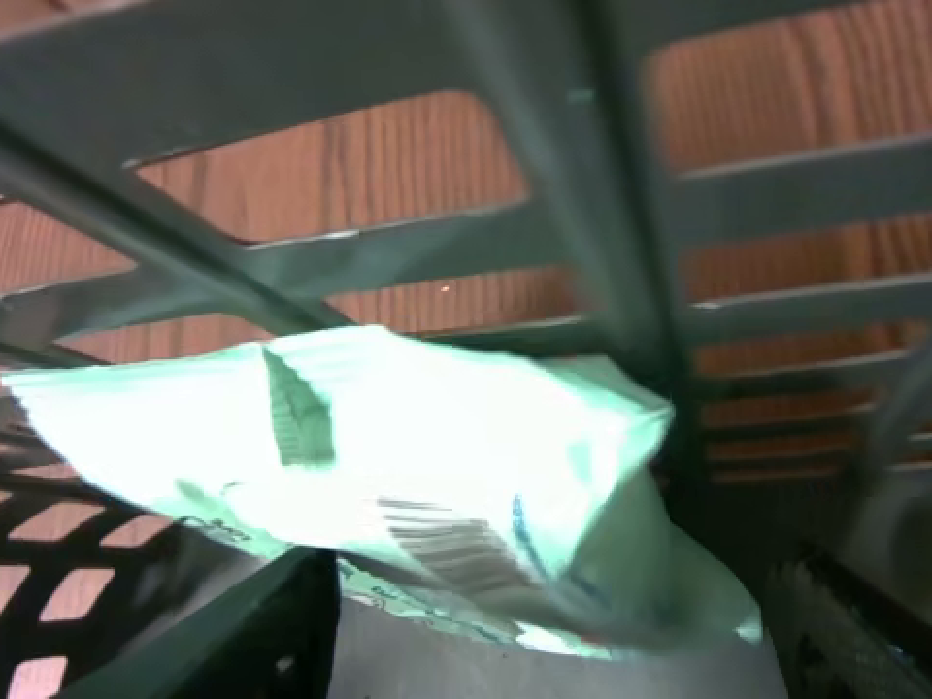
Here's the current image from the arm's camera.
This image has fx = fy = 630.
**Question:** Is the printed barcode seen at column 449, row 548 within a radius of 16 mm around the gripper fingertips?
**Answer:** Nope

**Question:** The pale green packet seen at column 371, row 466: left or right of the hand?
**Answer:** Easy: left.

